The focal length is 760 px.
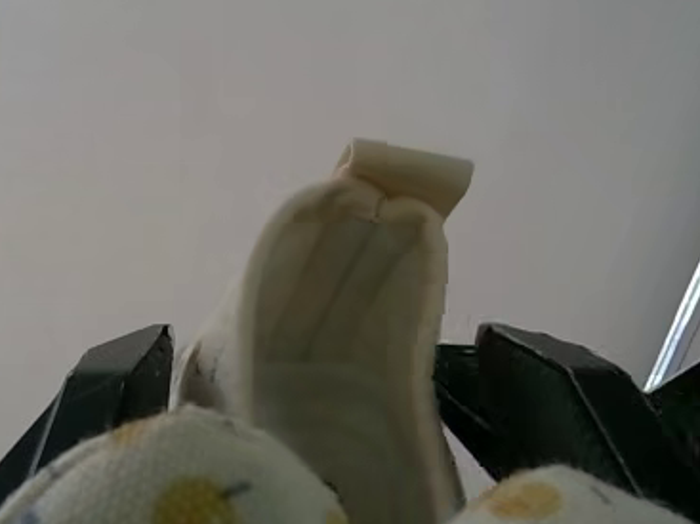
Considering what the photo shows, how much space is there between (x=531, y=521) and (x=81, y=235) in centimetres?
57.1

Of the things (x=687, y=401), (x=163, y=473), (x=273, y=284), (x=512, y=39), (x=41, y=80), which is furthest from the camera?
(x=512, y=39)

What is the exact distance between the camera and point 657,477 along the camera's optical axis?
0.231 feet

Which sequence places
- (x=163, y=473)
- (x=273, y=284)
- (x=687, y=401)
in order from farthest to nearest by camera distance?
(x=687, y=401) > (x=273, y=284) > (x=163, y=473)

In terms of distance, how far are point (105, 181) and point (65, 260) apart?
70mm

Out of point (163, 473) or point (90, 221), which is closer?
point (163, 473)

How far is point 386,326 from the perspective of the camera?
116 mm

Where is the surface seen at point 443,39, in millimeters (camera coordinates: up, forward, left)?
(189, 664, -77)

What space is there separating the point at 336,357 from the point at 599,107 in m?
0.67

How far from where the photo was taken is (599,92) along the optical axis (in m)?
0.72

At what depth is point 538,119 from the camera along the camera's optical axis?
710 mm

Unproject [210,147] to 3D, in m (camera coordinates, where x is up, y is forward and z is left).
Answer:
(0.097, 0.637, 0.119)

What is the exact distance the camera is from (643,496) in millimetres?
70

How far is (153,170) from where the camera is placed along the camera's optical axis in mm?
613

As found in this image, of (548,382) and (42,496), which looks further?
(548,382)

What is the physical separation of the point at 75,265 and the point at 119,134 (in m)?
0.11

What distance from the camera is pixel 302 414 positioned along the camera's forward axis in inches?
4.45

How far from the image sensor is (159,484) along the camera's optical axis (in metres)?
0.06

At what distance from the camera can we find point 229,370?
110 millimetres

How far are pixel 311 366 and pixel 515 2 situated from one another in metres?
0.62

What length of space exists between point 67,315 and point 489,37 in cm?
42.7

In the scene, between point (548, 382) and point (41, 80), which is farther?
point (41, 80)

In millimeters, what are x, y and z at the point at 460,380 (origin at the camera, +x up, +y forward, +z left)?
(-18, 115, -16)
